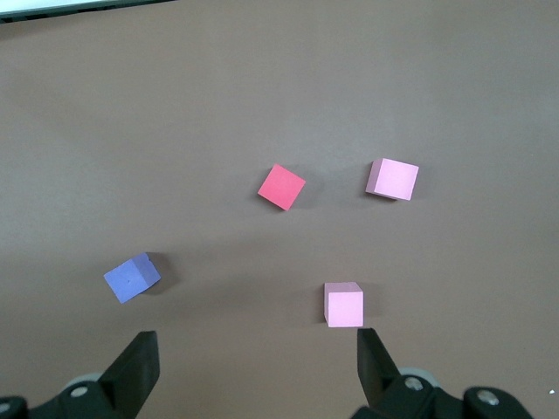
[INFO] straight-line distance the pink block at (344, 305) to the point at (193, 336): 29.4 centimetres.
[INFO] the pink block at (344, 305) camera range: 58.4 centimetres.
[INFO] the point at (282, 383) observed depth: 65.1 centimetres.
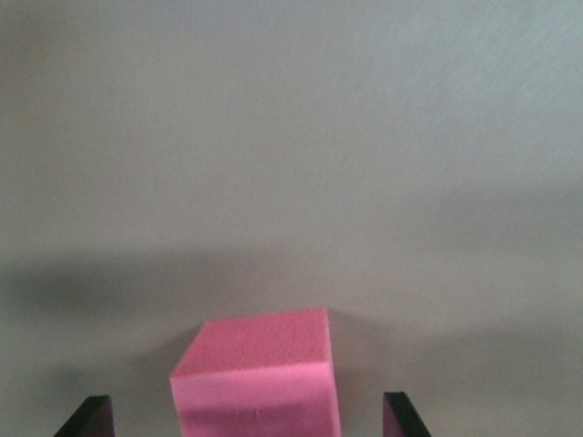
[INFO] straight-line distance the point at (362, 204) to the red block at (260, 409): 10.1 centimetres.
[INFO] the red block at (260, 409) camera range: 15.6 centimetres.
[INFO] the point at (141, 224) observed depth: 21.3 centimetres.
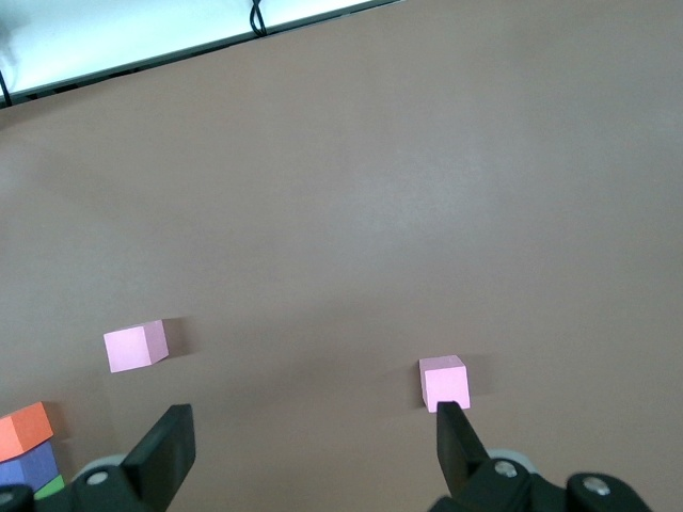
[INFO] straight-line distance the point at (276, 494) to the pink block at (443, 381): 33.5 centimetres.
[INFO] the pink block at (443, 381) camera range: 59.5 centimetres.
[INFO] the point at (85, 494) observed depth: 9.6 centimetres.
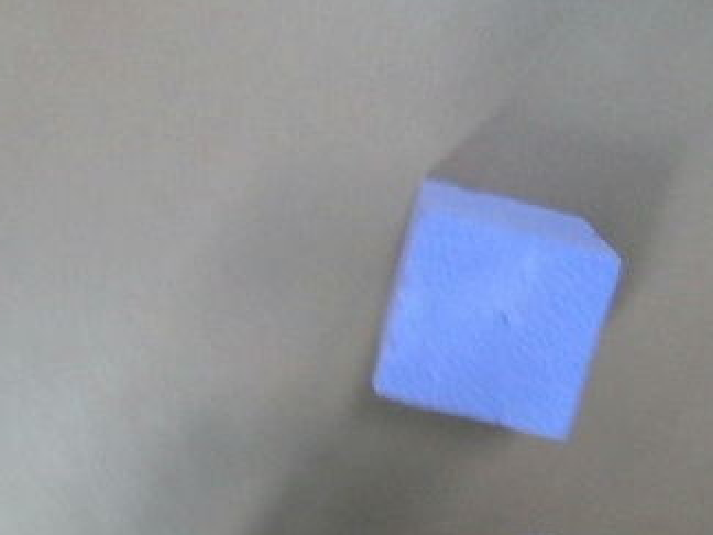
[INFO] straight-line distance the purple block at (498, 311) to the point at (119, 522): 18.5 centimetres.
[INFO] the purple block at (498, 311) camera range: 24.6 centimetres.
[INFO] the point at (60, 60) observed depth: 29.5 centimetres.
